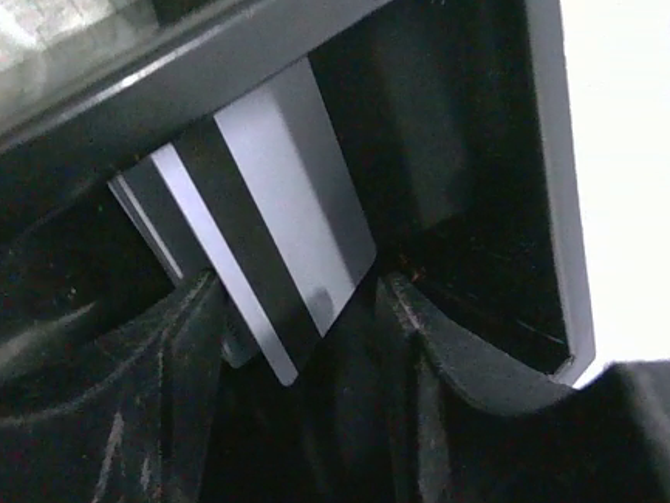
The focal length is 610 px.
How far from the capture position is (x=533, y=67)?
102 mm

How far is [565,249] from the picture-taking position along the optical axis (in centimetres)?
13.1

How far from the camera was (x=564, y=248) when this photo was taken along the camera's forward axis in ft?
0.427

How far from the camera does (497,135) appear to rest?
0.393 ft

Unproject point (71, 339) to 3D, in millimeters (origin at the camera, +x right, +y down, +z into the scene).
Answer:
(-65, 22, 150)

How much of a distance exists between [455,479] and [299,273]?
0.105 m

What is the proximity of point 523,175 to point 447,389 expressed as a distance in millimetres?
60

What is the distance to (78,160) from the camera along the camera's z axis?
0.060 m

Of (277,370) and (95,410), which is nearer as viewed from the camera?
(95,410)

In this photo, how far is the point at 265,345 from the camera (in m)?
0.172

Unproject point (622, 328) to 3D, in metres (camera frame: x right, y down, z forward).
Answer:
(0.170, 0.045, 0.366)

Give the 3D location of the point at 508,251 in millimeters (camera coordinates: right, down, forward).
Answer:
(40, 0, 142)

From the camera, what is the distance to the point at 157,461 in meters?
0.092

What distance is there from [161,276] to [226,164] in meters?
0.037

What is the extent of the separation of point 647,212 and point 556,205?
0.800 feet

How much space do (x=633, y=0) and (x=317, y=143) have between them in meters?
0.180

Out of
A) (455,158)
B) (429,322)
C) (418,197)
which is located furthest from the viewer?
(418,197)

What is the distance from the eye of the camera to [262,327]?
0.168m

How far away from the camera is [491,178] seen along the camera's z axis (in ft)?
0.426

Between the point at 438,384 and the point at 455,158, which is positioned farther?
the point at 455,158

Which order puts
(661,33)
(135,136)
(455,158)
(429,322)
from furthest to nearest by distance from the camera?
(661,33), (455,158), (429,322), (135,136)

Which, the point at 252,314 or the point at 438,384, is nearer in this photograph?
the point at 438,384

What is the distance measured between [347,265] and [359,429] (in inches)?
1.94
